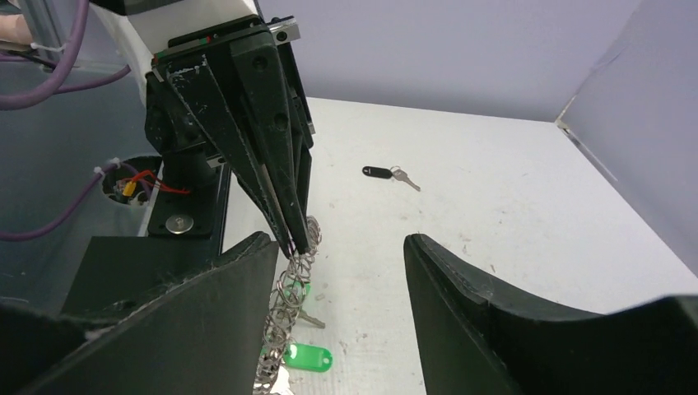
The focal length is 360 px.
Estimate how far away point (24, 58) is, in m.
0.572
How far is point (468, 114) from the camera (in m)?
0.771
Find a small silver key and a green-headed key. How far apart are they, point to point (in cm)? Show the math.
Small silver key: pixel (313, 318), depth ≈ 37.3 cm
Green-headed key: pixel (309, 358), depth ≈ 34.4 cm
Gap across the image ≈ 2.9 cm
Depth gap = 37.3 − 34.4 = 2.9 cm
Straight-line distance = √(gap across the image² + depth gap²) = √(2.9² + 2.9²) = 4.1 cm
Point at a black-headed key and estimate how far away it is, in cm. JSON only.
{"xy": [378, 171], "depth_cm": 56.7}
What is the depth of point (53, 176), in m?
0.436
